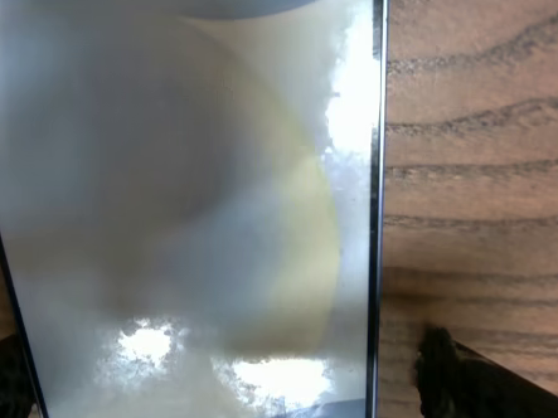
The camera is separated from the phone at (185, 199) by 8 centimeters.
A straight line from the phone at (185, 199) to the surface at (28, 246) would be 4 centimeters long.
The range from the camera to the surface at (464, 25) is 8 centimeters.
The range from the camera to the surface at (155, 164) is 8 centimeters.
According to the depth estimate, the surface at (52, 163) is 8 centimeters from the camera.
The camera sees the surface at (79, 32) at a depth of 7 centimeters.
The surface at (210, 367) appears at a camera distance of 9 centimeters.
